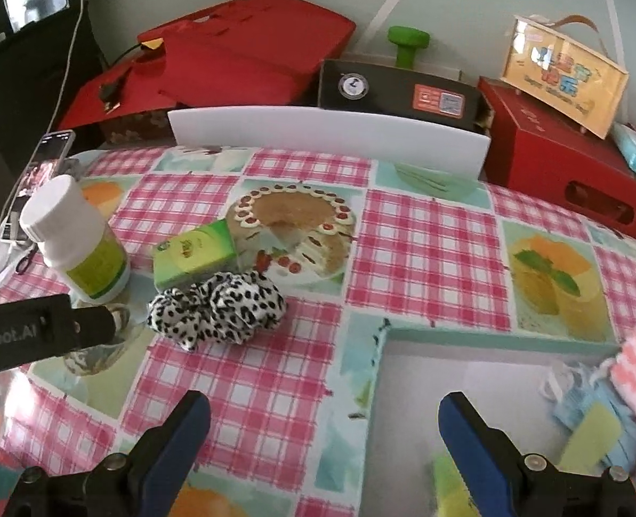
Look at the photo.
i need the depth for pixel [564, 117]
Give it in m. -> 0.405
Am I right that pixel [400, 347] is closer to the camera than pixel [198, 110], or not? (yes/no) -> yes
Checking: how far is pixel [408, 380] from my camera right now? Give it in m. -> 0.184
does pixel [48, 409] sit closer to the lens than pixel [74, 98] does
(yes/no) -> yes
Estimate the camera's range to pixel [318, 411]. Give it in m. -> 0.176
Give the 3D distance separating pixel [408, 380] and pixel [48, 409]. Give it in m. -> 0.269
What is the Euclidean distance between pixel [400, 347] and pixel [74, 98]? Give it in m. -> 0.725
